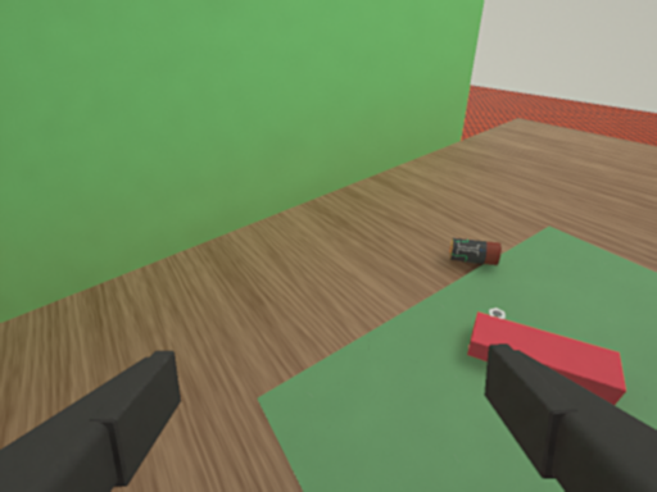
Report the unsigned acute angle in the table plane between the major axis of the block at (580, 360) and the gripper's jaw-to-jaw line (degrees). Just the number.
28
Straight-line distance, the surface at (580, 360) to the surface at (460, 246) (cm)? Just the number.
15.2
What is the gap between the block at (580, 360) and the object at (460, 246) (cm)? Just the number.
8.6
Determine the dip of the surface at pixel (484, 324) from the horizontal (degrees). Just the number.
0
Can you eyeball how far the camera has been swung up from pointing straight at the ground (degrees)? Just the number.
54
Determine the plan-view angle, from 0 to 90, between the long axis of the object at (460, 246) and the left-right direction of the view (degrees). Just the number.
16
